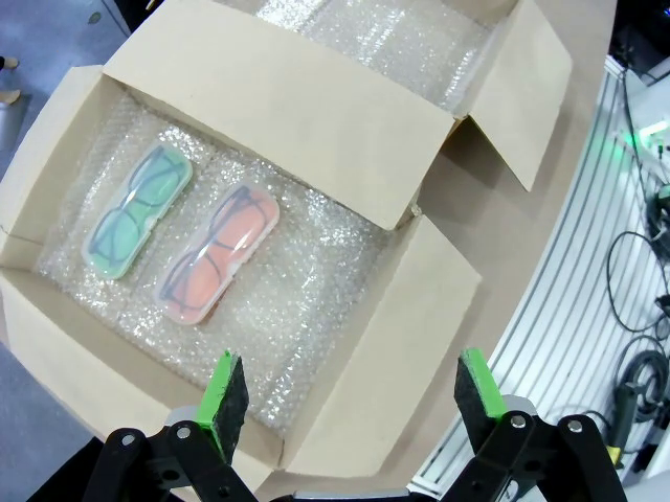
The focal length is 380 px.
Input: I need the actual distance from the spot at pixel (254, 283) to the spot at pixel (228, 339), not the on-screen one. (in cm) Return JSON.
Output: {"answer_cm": 6.6}
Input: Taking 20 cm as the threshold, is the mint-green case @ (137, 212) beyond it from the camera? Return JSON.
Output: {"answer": true}
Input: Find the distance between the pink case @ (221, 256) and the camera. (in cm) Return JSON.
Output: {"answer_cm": 39.4}
